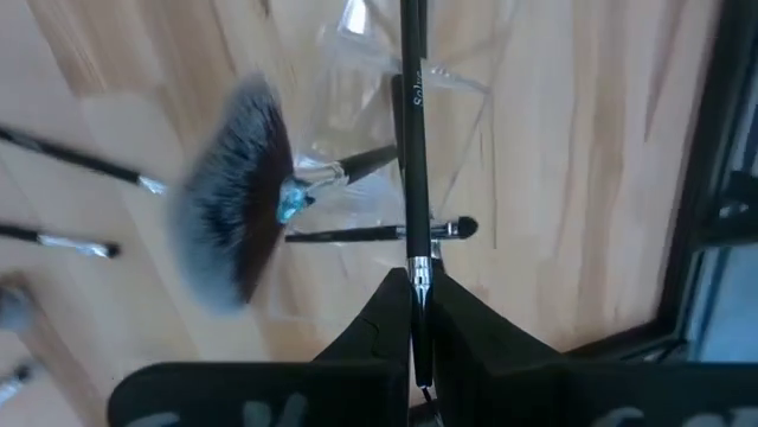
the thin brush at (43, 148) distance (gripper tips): 209 millimeters.
